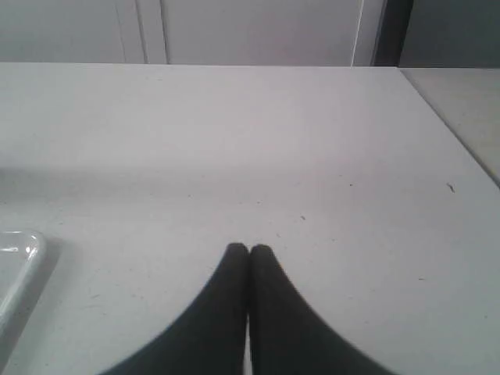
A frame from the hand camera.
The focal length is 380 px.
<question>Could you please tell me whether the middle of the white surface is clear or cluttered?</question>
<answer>The middle of the white surface is clear.</answer>
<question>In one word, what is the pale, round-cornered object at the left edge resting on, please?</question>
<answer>Table</answer>
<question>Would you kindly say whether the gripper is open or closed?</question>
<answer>The gripper is closed.</answer>
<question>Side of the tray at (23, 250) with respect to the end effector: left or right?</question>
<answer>Left</answer>
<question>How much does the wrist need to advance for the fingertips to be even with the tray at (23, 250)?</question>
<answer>18.5 cm</answer>
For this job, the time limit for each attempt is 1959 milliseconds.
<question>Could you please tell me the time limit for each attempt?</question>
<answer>1959 milliseconds</answer>
